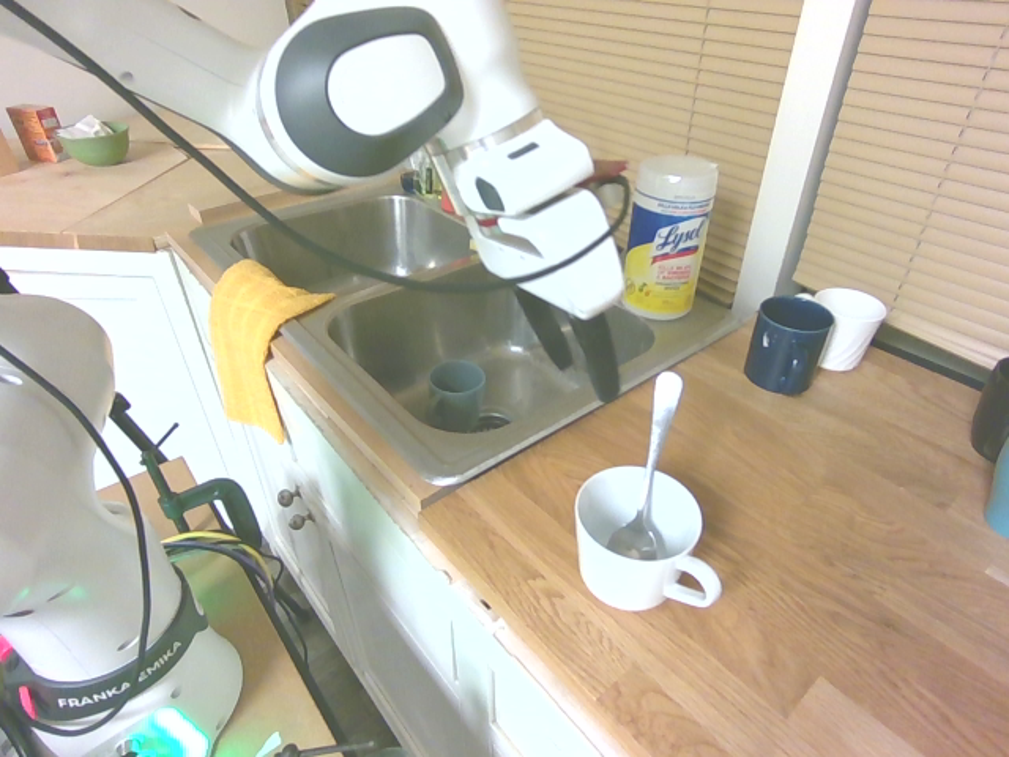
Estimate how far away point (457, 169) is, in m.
0.414
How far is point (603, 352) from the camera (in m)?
0.468
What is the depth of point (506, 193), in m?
0.375
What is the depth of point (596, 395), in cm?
48.8
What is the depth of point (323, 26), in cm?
32.4
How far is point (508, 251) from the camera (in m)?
0.479
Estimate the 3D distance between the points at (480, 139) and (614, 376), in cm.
20.1
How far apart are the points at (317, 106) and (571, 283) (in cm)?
17.6
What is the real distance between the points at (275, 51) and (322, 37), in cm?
3.9
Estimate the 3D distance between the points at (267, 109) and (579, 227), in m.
0.197
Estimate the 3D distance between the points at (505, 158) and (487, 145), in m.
0.018
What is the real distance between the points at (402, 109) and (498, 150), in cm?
7.9
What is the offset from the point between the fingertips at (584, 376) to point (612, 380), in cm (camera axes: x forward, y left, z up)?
-4.7, -1.6, -0.4
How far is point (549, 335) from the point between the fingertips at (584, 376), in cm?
5.1
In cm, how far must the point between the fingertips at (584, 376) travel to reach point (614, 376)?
5.2
